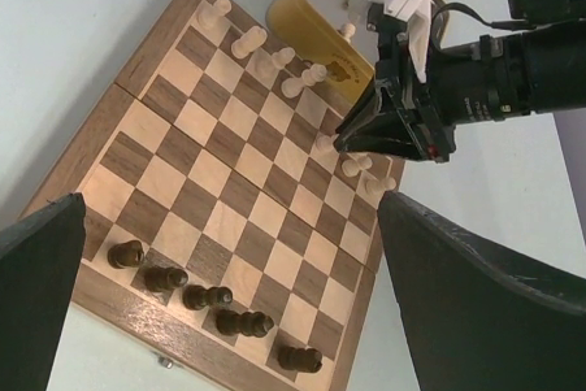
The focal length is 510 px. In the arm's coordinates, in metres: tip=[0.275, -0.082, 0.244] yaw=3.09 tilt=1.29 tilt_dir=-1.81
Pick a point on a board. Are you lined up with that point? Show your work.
Board: pixel (194, 161)
Where the gripper would land, going straight down: (48, 264)
Offset right in the image ≈ 0.093 m
Offset up in the image ≈ 0.079 m
Image right, in the arm's axes = (cos(yaw), sin(yaw)) = (cos(3.09), sin(3.09)) = (-0.999, 0.052)
Image up, in the arm's axes = (-sin(yaw), cos(yaw)) = (-0.052, -0.999)
Move = offset right * image right + offset up * image up = 0.093 * (-0.999, 0.052) + 0.079 * (-0.052, -0.999) = (-0.097, -0.074) m
Goal = tip + move = (0.275, -0.082) + (-0.097, -0.074) = (0.178, -0.156) m
Distance to move = sqrt((-0.097)^2 + (-0.074)^2) = 0.122 m
Lined up (within 0.02 m)? 0.122 >= 0.02, so no
